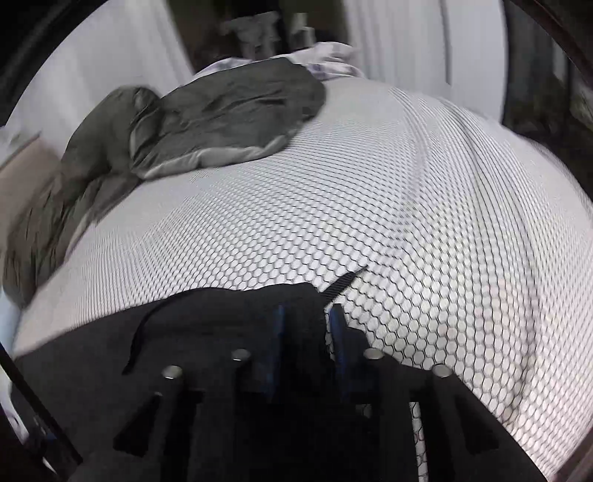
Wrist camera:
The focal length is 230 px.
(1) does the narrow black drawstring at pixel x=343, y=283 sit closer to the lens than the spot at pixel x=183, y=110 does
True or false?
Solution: true
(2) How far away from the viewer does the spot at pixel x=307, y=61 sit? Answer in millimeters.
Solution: Around 848 mm.
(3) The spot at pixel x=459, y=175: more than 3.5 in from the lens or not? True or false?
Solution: true
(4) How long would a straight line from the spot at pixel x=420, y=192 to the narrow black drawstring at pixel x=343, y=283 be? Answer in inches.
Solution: My estimate is 5.3 in.
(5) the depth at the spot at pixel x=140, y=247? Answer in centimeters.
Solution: Somewhere near 28.5 cm.
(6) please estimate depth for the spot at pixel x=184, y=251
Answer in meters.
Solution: Roughly 0.249 m from the viewpoint.
